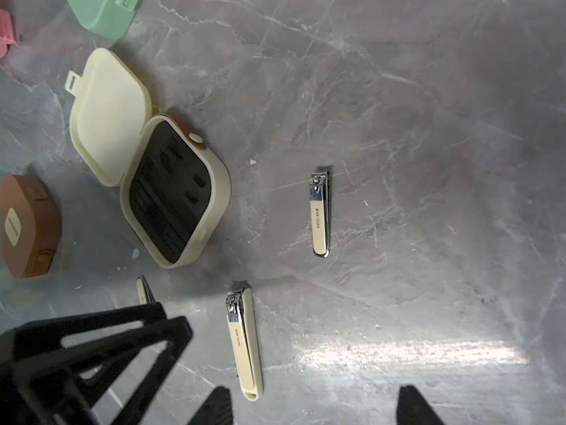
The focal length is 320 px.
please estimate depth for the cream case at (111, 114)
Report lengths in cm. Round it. Its depth is about 35 cm.
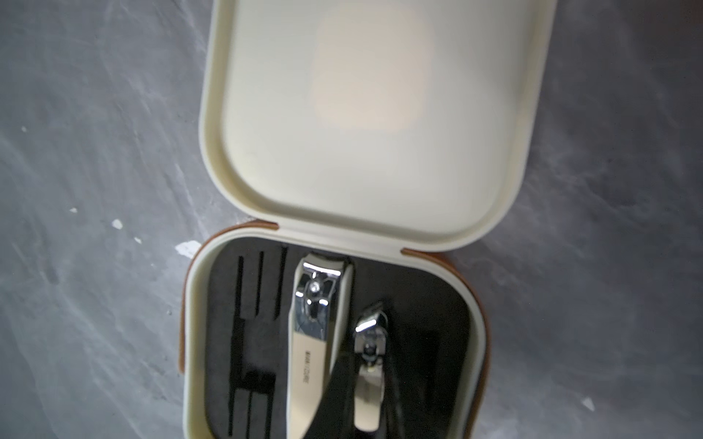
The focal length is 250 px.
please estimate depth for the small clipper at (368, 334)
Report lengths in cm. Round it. Its depth is about 9 cm.
